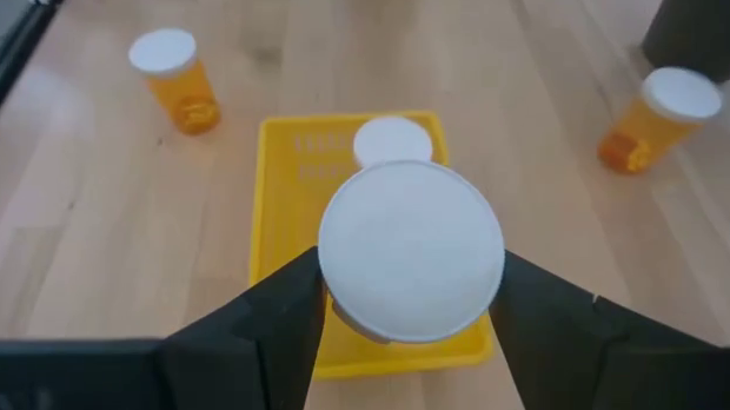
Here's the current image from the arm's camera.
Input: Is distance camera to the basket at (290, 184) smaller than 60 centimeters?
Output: yes
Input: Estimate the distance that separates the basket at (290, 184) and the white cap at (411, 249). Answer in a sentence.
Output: I'd say 17.9 centimeters.
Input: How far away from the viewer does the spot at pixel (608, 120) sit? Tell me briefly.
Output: Maybe 32.2 centimeters.
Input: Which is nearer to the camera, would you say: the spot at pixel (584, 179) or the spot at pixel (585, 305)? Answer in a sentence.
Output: The nearer one is the spot at pixel (585, 305).
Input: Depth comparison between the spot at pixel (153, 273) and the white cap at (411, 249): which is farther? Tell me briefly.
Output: The spot at pixel (153, 273), by depth.
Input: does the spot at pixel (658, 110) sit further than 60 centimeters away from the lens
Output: no
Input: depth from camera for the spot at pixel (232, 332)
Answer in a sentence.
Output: The depth is 6.2 centimeters.
